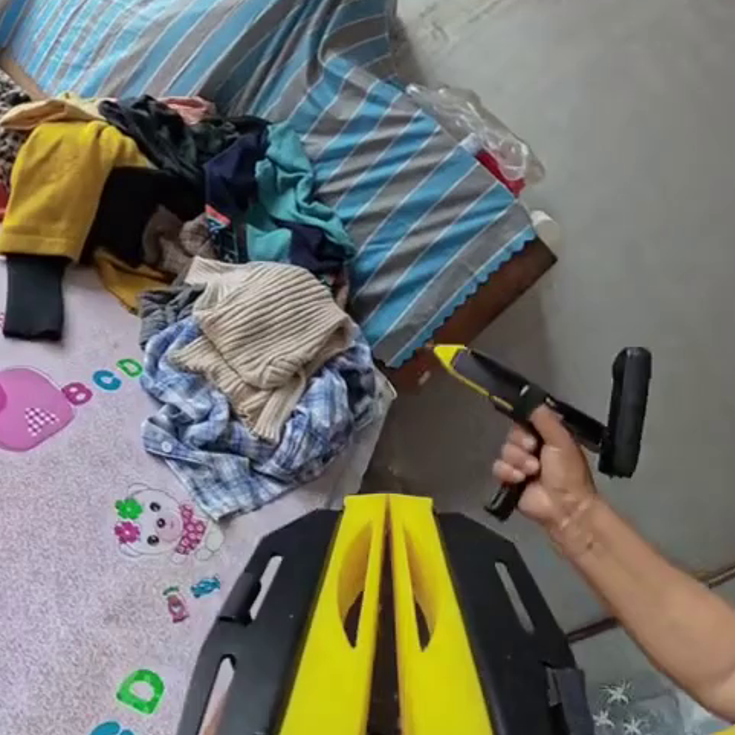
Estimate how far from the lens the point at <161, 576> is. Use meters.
0.397 m

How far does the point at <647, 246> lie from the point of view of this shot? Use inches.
65.4 in

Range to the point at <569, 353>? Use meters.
1.830 m

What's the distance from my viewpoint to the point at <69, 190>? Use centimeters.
65.0 cm

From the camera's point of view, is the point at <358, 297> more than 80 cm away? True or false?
True

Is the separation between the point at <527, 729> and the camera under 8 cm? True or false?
True

